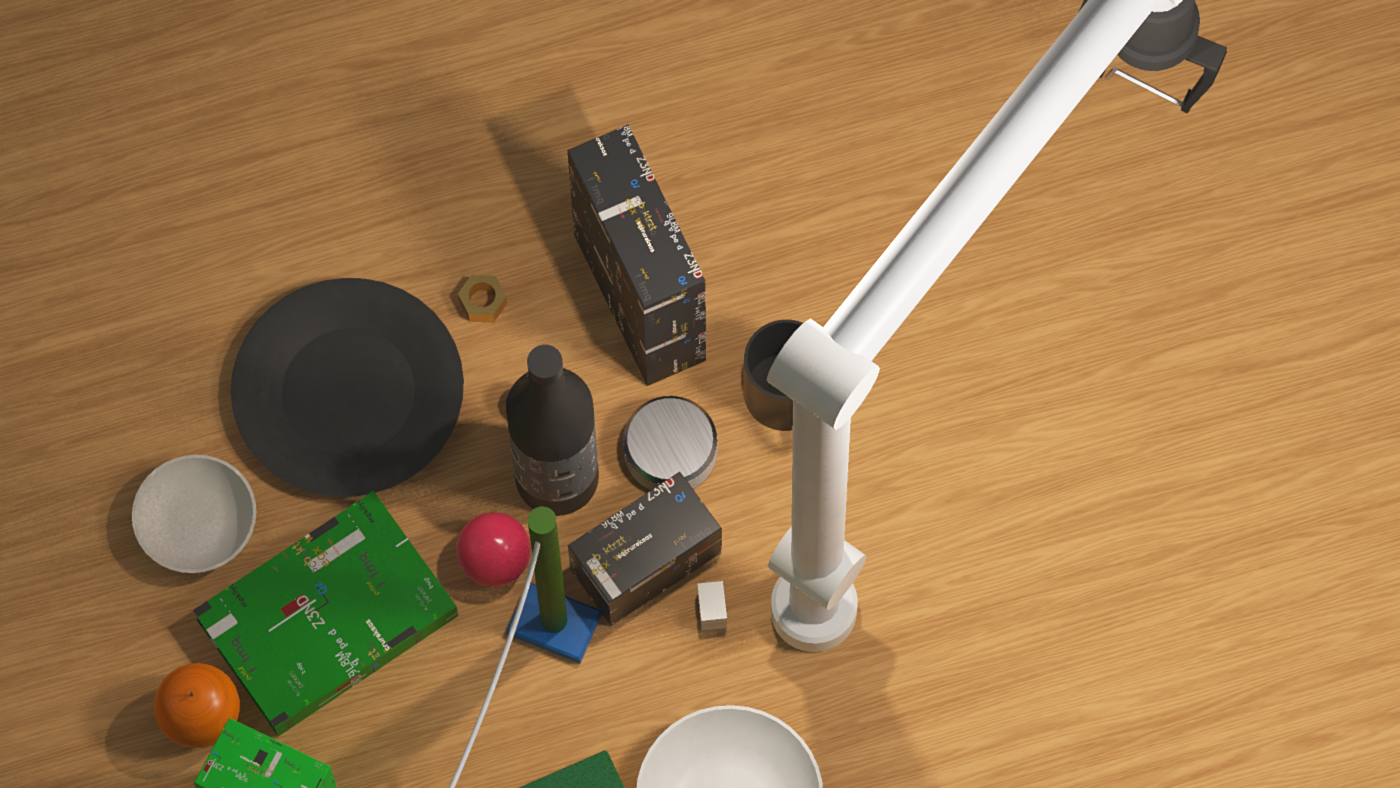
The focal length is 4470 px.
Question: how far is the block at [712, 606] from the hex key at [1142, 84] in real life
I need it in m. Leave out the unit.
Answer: 0.60

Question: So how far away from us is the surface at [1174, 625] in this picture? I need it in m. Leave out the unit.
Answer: 3.99

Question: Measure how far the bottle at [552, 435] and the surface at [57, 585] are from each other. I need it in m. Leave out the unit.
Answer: 0.50

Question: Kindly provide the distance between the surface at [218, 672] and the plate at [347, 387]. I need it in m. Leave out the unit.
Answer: 0.31

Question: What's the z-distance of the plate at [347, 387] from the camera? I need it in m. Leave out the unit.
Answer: 4.07

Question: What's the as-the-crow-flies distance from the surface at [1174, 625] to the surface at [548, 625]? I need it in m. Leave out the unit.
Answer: 0.56

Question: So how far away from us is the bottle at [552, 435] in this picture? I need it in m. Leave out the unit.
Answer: 3.84

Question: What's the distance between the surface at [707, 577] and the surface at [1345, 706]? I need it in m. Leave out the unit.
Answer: 0.58

